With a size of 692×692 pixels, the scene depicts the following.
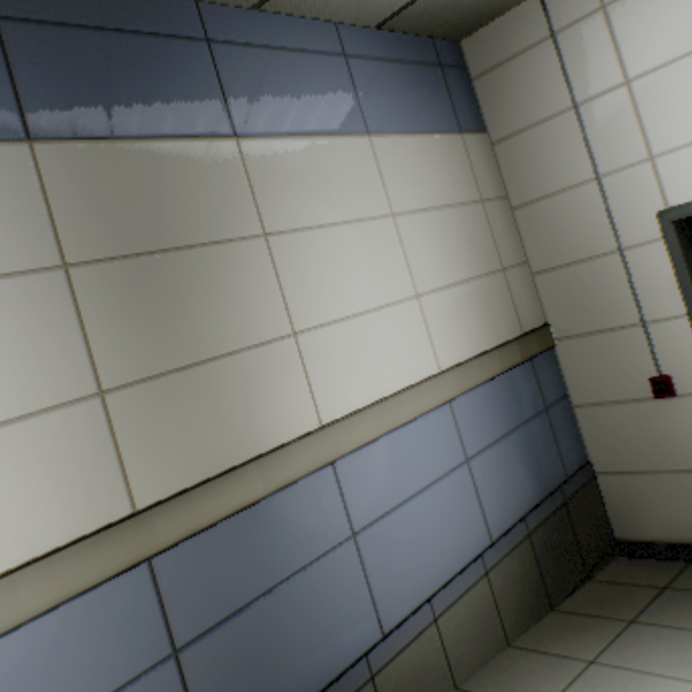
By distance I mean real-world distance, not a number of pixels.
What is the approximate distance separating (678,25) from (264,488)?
3518 millimetres

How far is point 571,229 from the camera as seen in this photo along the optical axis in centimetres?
449

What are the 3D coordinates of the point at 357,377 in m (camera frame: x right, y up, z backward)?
(0.05, -0.15, -3.37)

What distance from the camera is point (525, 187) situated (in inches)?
182

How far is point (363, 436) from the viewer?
10.7ft

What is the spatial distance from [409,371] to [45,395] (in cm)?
199

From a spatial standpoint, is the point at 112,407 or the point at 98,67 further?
the point at 98,67

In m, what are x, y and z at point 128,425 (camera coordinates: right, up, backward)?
(-0.84, -0.30, -2.47)

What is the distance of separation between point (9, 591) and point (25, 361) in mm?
748

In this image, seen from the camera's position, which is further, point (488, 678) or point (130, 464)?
point (488, 678)

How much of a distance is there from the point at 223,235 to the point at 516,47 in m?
2.78

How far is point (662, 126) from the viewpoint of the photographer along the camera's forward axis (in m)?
3.96

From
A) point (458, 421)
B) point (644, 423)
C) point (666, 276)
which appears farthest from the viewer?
point (644, 423)

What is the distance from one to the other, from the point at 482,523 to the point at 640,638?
95cm

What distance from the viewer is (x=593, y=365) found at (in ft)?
15.2

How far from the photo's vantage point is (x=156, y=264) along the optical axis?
105 inches

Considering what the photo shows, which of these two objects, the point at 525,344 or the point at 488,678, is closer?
the point at 488,678

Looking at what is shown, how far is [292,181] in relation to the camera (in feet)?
10.8

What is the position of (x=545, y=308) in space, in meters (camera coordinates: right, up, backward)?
(1.44, 0.29, -4.78)

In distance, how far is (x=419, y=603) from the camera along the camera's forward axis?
3.41m

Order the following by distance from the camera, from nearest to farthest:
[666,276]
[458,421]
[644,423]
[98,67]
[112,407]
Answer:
[112,407] → [98,67] → [458,421] → [666,276] → [644,423]

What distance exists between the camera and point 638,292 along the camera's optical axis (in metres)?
4.31

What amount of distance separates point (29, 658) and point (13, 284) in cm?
124
